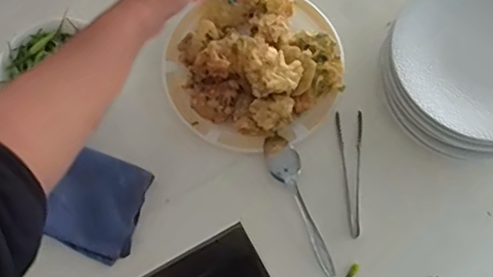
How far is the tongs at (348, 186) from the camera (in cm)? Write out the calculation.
Endpoints: (357, 113), (356, 239)
Actual span ≈ 15.2 cm
Apparent span = √((357 − 356)² + (239 − 113)²) = 126 px
Focal length ≈ 580 px
Depth = focal length × actual span ÷ apparent span = 580 × 15.2 ÷ 126 = 70.0 cm
